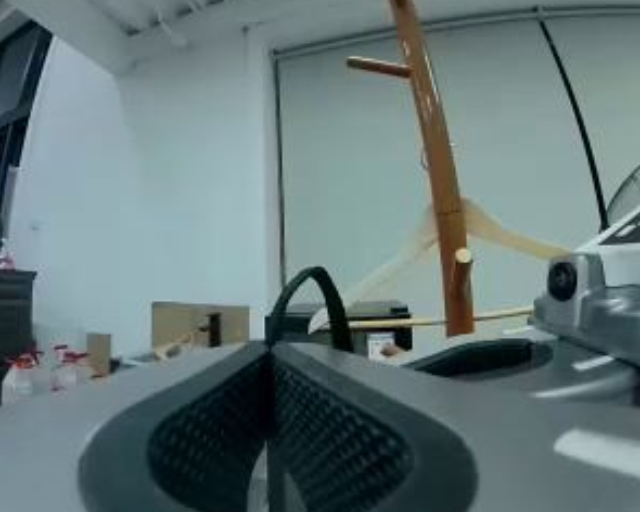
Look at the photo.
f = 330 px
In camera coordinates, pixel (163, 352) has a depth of 1.369 metres.
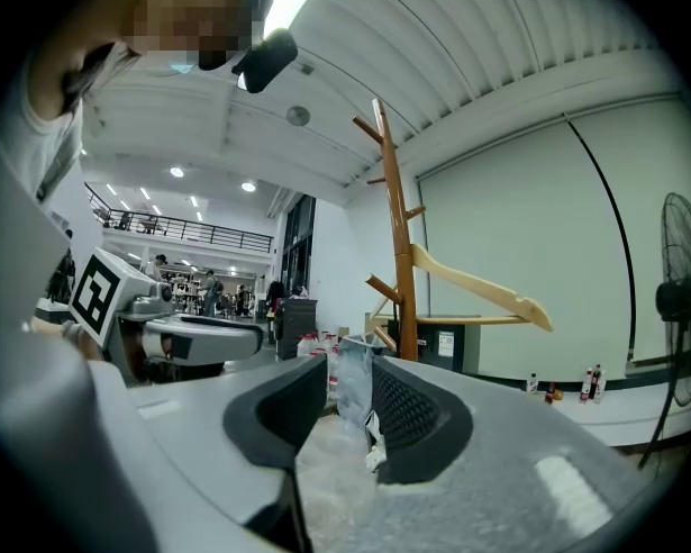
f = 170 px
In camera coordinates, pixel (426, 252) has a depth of 0.278 metres.
